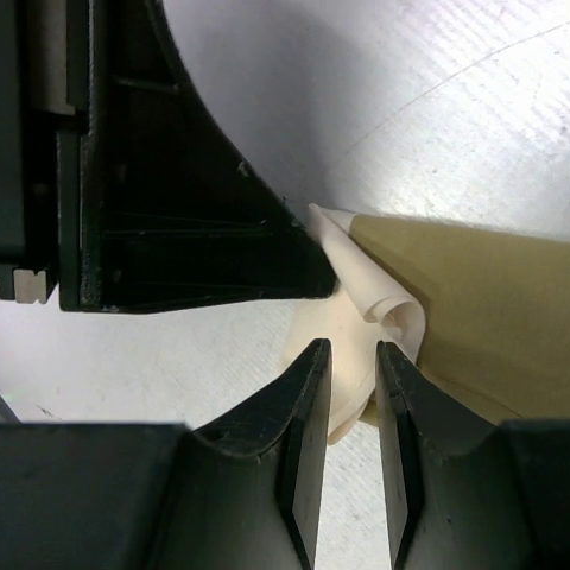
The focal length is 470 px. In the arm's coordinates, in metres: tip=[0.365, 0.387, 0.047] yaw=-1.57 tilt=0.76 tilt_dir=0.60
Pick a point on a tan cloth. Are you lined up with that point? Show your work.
Tan cloth: at (548, 329)
Where the gripper would land, going straight down: (370, 324)
Offset right in the picture ≈ 0.057 m
Offset up in the picture ≈ 0.004 m
Picture right, in the arm's axes = (cos(yaw), sin(yaw)) = (cos(-1.57), sin(-1.57)) = (0.001, -1.000)
Picture up, in the arm's axes = (-sin(yaw), cos(yaw)) = (1.000, 0.001)
Move = offset right · picture right + offset up · picture up = 0.057 · (0.001, -1.000) + 0.004 · (1.000, 0.001) = (0.004, -0.057) m
Target = tip + move = (0.365, 0.387) + (0.004, -0.057) = (0.369, 0.330) m
Distance to move = √(0.004² + (-0.057)²) = 0.057 m
Lined up (within 0.02 m)? 0.057 ≥ 0.02, so no
